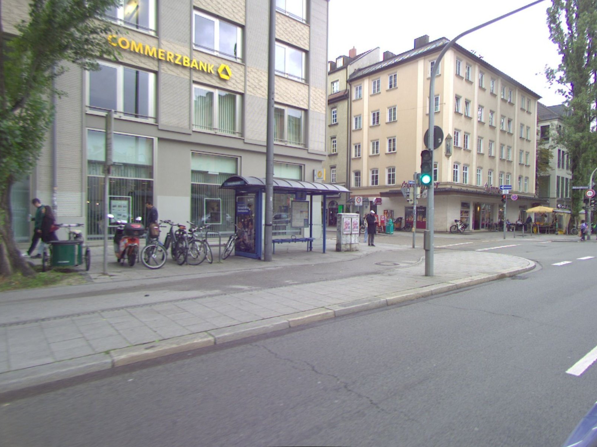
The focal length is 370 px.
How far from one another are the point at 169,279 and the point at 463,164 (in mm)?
31392

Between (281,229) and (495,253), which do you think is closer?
(495,253)

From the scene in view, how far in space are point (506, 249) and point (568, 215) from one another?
21.7 meters

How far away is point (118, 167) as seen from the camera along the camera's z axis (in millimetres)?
15988

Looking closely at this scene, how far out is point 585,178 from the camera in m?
32.2

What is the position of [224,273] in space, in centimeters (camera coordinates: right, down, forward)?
(-179, 118, 904)

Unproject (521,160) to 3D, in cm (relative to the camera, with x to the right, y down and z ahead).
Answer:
(2535, -695, 4125)

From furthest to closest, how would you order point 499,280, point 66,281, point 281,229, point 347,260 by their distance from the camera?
1. point 281,229
2. point 347,260
3. point 499,280
4. point 66,281

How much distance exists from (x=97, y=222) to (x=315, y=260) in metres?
11.1

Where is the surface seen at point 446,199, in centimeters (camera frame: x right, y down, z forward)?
(1292, -203, 3184)

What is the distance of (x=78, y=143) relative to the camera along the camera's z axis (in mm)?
14531

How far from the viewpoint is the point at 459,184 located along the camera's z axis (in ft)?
108

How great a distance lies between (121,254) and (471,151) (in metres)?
32.7

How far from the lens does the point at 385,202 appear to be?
37.0 metres

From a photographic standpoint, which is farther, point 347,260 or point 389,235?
point 389,235

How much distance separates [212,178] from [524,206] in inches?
1535

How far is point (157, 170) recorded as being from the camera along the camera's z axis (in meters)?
16.5

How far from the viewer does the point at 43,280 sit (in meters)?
7.45

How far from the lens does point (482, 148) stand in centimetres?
3573

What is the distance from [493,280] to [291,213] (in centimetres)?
761

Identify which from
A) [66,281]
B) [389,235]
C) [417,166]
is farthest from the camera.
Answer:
[417,166]

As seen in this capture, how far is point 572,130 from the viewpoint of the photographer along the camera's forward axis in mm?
30238

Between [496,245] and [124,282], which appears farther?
[496,245]
